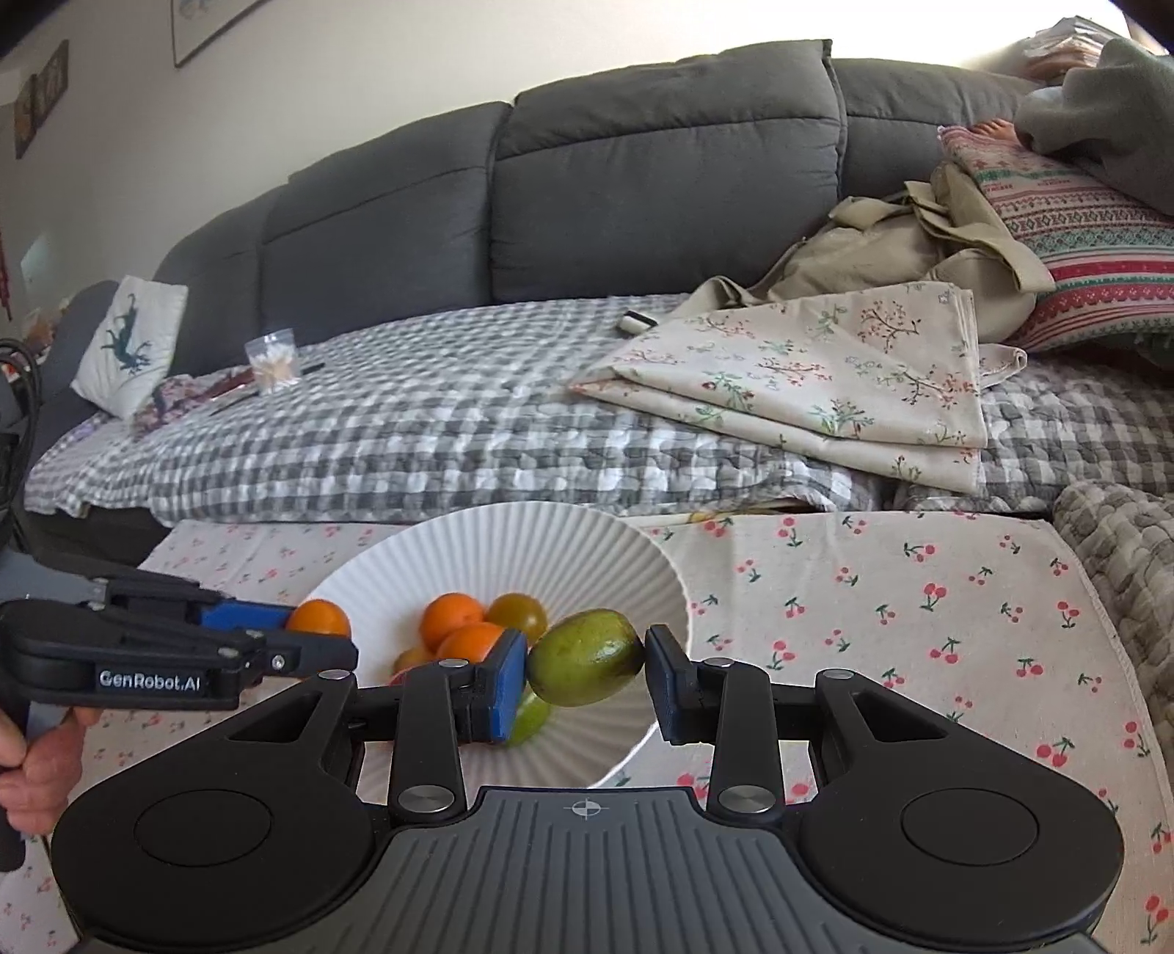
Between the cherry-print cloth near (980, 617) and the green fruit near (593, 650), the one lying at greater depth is the cherry-print cloth.
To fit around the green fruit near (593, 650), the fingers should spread 3 cm.
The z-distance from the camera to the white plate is 29 cm.
